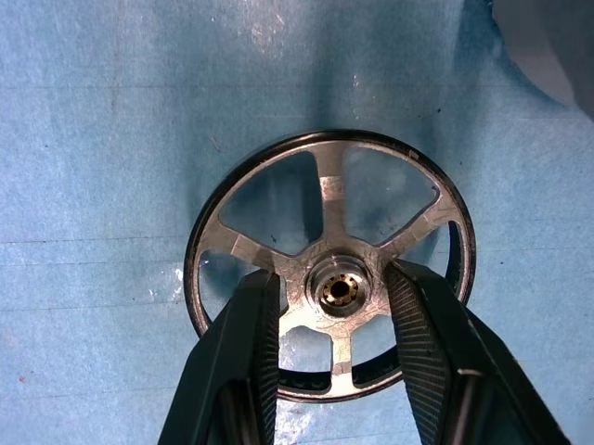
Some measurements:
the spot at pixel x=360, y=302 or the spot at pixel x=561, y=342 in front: the spot at pixel x=360, y=302
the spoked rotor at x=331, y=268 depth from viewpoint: 10 centimetres
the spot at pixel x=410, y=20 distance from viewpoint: 10 centimetres
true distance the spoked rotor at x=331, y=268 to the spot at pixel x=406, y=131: 5 centimetres
